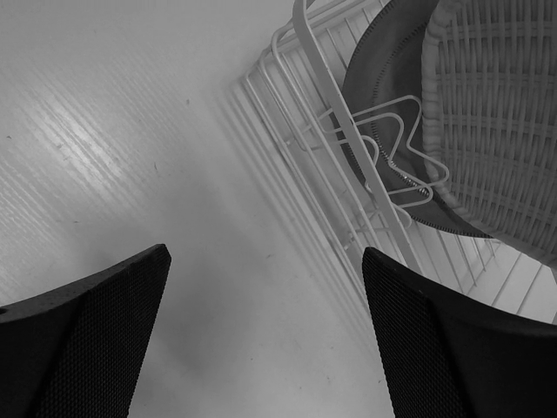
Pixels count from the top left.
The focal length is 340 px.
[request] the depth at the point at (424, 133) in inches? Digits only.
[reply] 10.8
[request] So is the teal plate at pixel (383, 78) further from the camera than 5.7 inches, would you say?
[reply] yes
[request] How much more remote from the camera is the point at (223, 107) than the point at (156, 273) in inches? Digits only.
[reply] 5.1
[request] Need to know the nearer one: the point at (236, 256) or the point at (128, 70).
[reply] point at (128, 70)
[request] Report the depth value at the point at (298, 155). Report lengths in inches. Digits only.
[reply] 12.0
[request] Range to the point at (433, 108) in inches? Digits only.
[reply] 10.2
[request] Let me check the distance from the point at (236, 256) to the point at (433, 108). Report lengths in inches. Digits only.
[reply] 7.5
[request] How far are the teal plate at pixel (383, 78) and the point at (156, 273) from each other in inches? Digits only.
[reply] 9.3
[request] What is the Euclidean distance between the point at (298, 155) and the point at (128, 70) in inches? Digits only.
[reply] 5.9
